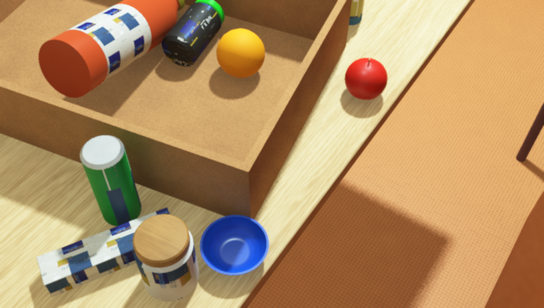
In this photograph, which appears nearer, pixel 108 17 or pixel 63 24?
pixel 108 17

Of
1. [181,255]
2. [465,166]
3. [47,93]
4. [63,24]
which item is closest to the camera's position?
[181,255]

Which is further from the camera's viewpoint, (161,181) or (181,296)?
(161,181)

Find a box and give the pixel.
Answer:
[90,257]

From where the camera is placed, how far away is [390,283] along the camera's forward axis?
5.112 feet

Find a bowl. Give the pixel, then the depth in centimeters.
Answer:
(234, 244), 78.8 centimeters

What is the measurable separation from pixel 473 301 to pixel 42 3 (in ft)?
3.99

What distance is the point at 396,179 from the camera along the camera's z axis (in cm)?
176.9

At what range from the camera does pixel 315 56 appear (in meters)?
0.85

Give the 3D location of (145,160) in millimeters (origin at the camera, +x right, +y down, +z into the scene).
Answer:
(-167, 9, 797)

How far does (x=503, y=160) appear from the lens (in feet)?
5.96

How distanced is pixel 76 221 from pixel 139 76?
285 mm

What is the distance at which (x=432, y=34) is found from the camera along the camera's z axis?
106.2 cm

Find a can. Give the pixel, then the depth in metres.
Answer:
[111,179], 0.727 metres

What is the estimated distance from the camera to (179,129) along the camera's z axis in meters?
0.92

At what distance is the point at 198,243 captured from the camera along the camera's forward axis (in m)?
0.79

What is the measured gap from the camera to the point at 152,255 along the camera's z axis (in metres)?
0.67

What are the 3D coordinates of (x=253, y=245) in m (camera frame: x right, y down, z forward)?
(-0.024, 0.120, 0.786)

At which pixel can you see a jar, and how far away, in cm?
(193,32), 97.1 cm

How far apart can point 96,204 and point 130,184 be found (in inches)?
3.92

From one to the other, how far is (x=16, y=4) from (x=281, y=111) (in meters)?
0.62
